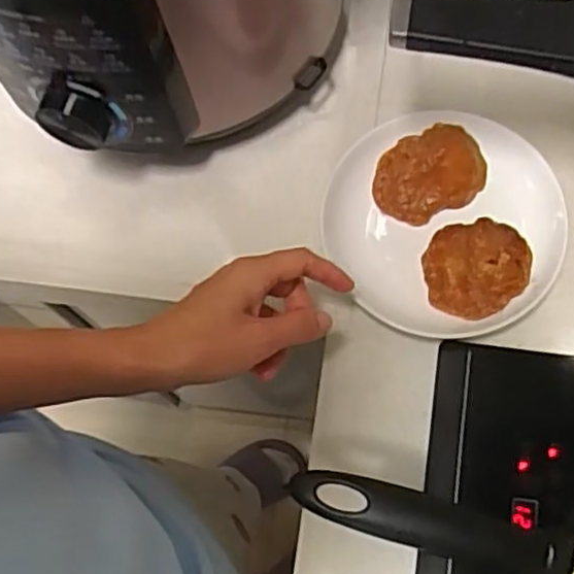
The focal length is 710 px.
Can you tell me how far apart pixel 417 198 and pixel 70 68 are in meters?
0.246

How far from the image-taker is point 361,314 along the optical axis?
1.679 feet

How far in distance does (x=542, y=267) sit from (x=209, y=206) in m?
0.254

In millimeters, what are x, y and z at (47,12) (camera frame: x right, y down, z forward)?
(-124, -143, 404)

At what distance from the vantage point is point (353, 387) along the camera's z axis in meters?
0.504

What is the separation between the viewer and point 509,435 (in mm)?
475

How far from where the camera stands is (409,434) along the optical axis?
486 millimetres

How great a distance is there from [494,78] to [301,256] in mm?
255

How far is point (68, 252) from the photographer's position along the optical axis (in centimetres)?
56.0

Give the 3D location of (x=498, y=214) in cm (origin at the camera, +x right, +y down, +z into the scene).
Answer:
(15.6, -5.1, 51.6)

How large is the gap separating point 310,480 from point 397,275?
0.183 m

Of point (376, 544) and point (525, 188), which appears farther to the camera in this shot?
point (525, 188)

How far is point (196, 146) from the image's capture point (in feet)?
1.871

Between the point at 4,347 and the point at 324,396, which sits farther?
the point at 324,396

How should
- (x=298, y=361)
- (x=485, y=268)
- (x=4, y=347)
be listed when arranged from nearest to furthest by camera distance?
(x=4, y=347) → (x=485, y=268) → (x=298, y=361)

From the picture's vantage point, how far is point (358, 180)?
537 millimetres

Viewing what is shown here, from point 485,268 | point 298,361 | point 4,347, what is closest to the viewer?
point 4,347

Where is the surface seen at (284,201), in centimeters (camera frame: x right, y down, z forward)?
(0.1, -6.3, 55.5)

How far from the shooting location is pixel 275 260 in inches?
16.96

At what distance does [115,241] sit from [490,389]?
0.300 metres

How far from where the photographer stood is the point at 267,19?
2.111ft

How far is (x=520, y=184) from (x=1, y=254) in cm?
38.8
